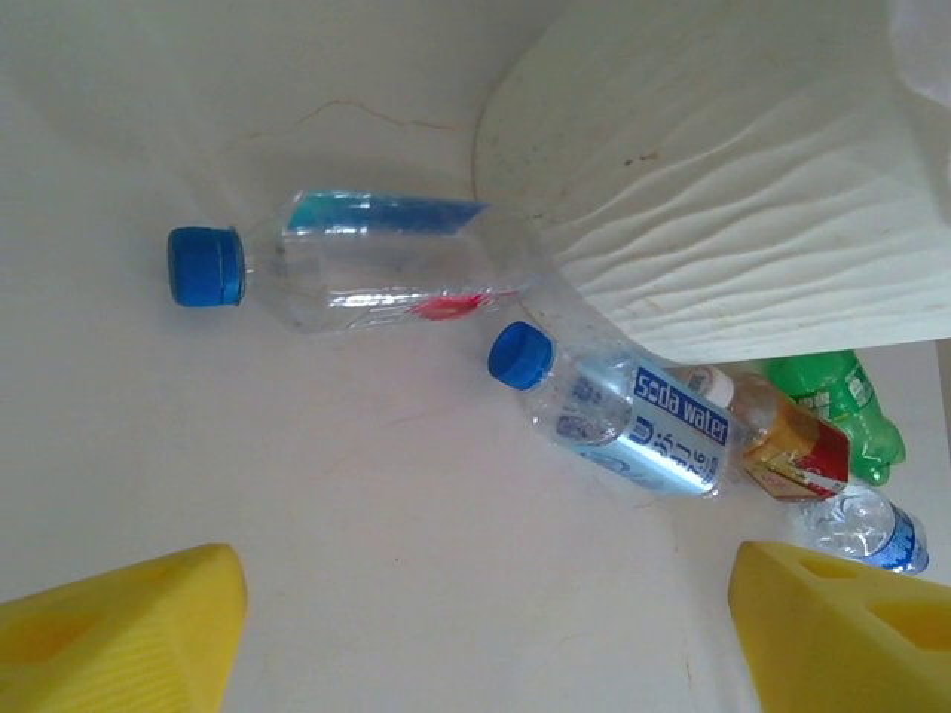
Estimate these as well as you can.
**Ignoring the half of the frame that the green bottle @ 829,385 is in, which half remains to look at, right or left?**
Left.

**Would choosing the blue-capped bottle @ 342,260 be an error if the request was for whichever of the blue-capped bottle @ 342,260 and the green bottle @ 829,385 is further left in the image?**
No.

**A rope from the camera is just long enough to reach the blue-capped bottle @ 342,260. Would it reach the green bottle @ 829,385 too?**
No.

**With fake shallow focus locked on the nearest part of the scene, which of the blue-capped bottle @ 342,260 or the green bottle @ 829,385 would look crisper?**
The blue-capped bottle.

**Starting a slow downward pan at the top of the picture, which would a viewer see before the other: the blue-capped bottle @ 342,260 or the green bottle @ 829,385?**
The blue-capped bottle.

